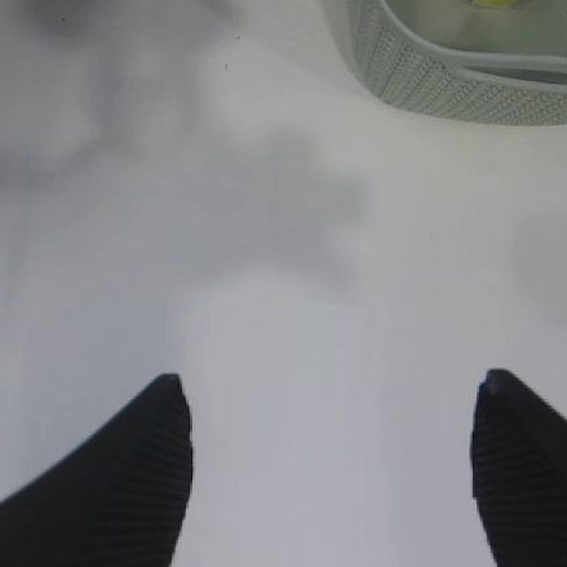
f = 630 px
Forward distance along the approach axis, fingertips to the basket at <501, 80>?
6.0 in

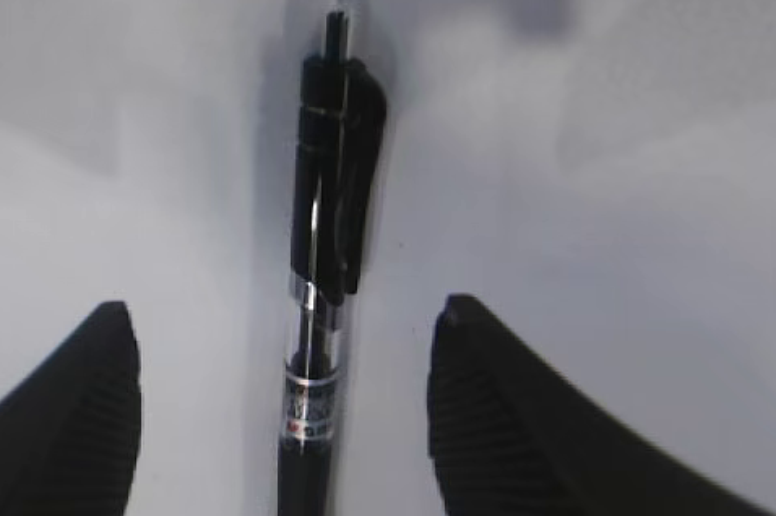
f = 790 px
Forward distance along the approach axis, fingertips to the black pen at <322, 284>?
1.2 in

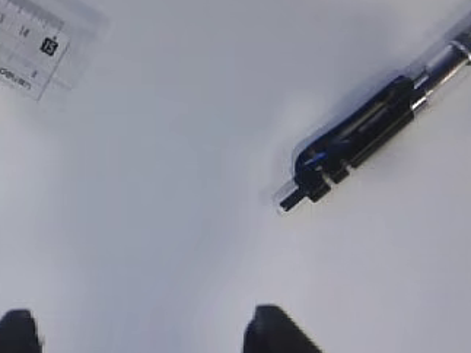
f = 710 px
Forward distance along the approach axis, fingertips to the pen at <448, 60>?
4.8 in

